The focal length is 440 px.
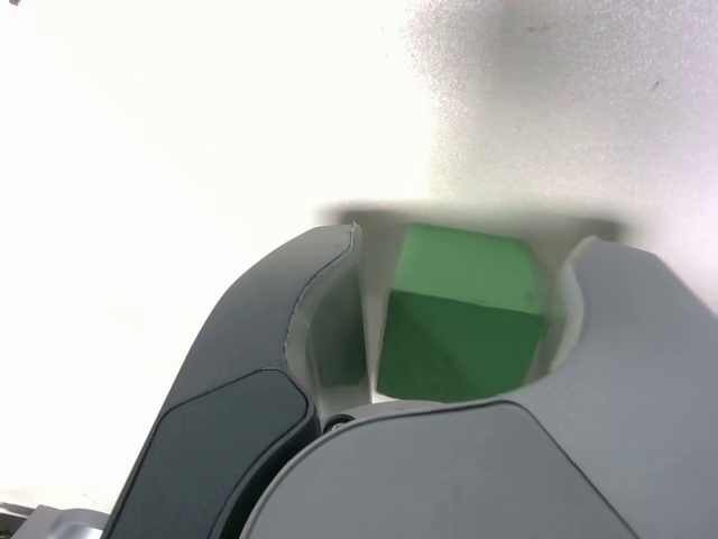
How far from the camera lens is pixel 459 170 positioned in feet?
0.434

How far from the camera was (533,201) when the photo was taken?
0.132 meters

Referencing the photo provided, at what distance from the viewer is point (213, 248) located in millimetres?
169

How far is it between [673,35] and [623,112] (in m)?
0.019

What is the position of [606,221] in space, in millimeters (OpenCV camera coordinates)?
(75, -14, 130)

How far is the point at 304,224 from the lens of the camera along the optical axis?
0.505 feet

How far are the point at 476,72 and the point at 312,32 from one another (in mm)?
46

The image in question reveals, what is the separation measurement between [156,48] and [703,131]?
0.512ft

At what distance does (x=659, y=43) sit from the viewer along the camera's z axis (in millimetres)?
105

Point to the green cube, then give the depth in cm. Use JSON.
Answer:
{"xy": [459, 314], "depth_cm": 11.1}

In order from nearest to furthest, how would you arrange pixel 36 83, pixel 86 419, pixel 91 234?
pixel 36 83, pixel 91 234, pixel 86 419

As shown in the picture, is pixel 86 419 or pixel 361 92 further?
pixel 86 419

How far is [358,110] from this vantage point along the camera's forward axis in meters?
0.129

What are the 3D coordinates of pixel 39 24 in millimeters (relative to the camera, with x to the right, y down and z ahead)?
(-99, -77, 137)

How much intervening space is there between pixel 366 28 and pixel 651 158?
0.280ft

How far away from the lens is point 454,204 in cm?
13.8

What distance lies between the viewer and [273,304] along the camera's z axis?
0.090 metres
